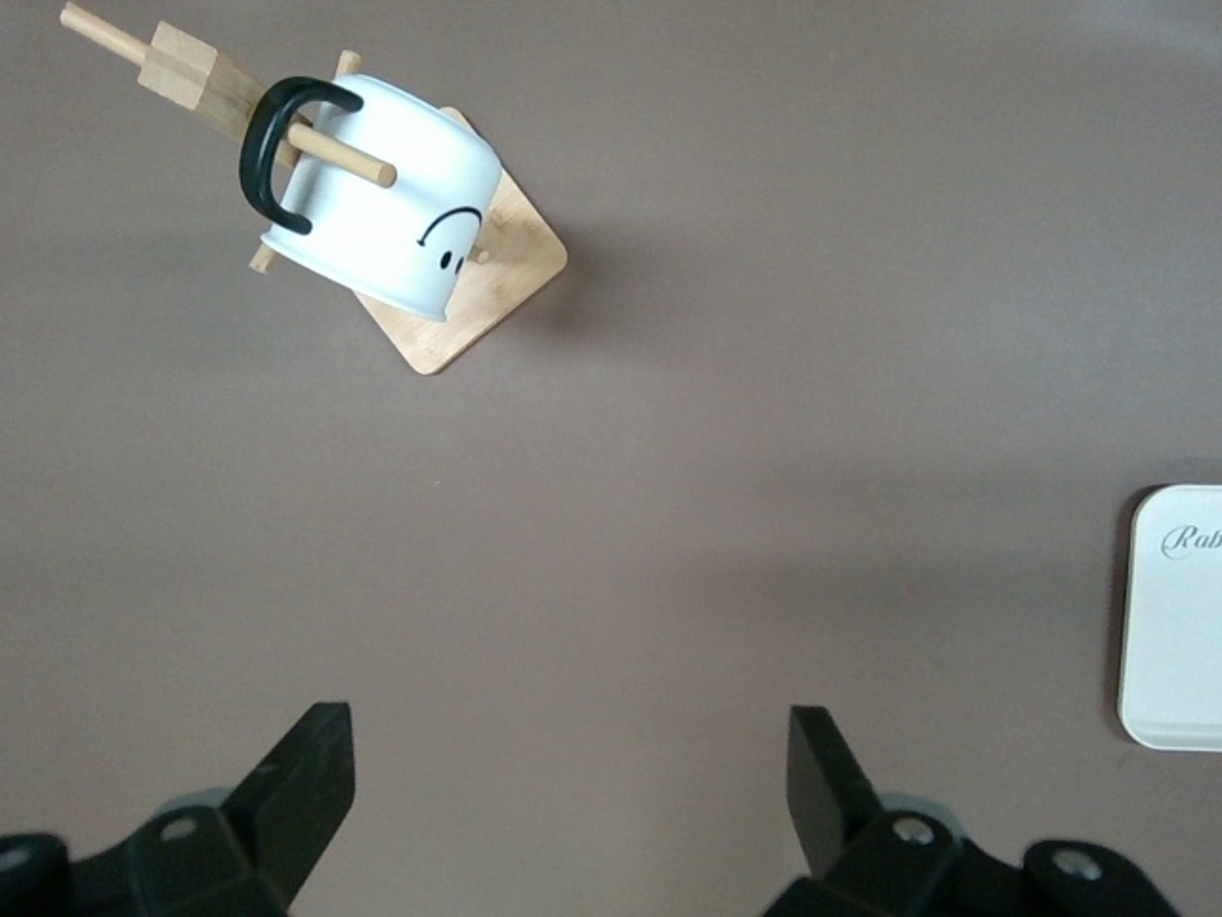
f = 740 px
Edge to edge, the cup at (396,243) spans 4.2 in.
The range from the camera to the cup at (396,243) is 13.1 in.
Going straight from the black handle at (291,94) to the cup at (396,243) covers 2.7 in.
